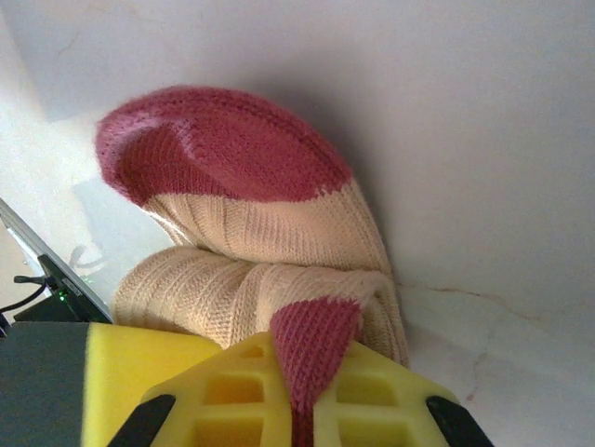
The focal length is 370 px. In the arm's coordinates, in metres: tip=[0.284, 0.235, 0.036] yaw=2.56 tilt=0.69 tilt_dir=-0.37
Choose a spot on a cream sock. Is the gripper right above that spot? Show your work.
Cream sock: at (252, 289)
Spot straight below the gripper: (351, 300)
Gap right in the picture ≈ -0.019 m
Gap up in the picture ≈ 0.009 m
Picture right, in the arm's axes = (cos(yaw), sin(yaw)) = (cos(2.56), sin(2.56)) = (-0.836, 0.549)
Picture up, in the arm's axes = (-sin(yaw), cos(yaw)) = (-0.549, -0.836)
Move = gap right × picture right + gap up × picture up = -0.019 × (-0.836, 0.549) + 0.009 × (-0.549, -0.836) = (0.011, -0.018) m
Goal = tip + move = (0.284, 0.235) + (0.011, -0.018) = (0.295, 0.217) m
Distance to move = √(0.011² + (-0.018)²) = 0.021 m
Lined up (within 0.02 m)? 0.021 ≥ 0.02, so no
